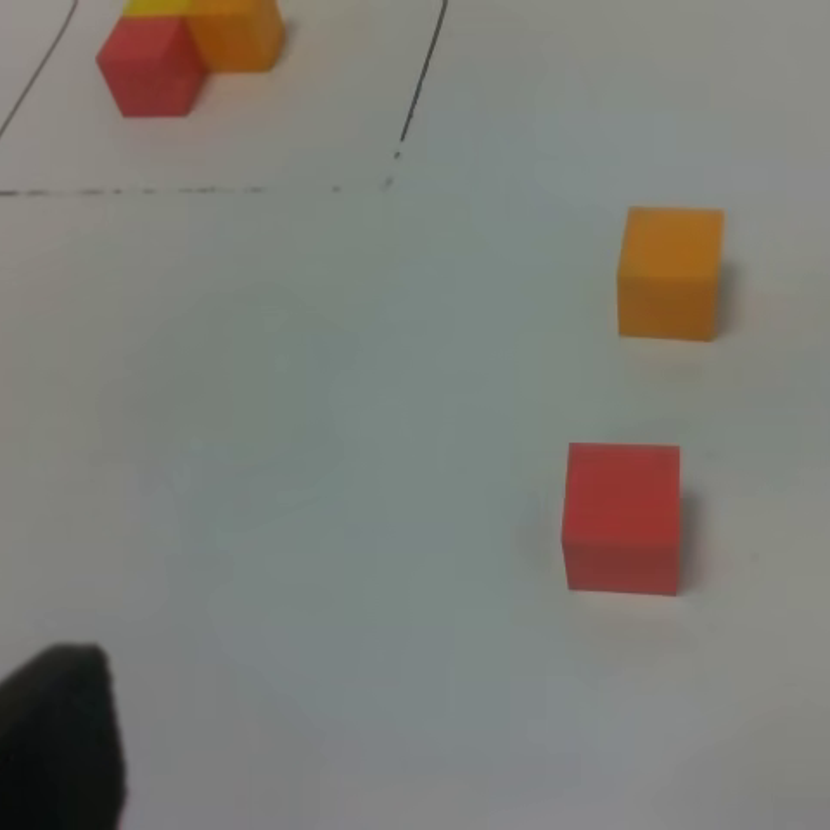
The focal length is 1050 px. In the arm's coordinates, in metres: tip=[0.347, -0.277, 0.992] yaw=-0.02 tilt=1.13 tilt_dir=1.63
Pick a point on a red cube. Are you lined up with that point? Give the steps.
Red cube: at (623, 516)
Going straight down, the gripper lands: below the image
Gap right in the image ≈ 0.032 m
Gap up in the image ≈ 0.158 m
Image right, in the arm's axes = (cos(yaw), sin(yaw)) = (cos(-0.02), sin(-0.02)) = (1.000, -0.020)
Image up, in the arm's axes = (-sin(yaw), cos(yaw)) = (0.020, 1.000)
Move = gap right × image right + gap up × image up = 0.032 × (1.000, -0.020) + 0.158 × (0.020, 1.000) = (0.035, 0.157) m
Goal = tip + move = (0.347, -0.277) + (0.035, 0.157) = (0.382, -0.120) m
Length of the move = √(0.035² + 0.157²) = 0.161 m
Lined up (within 0.02 m)? 0.161 ≥ 0.02, so no
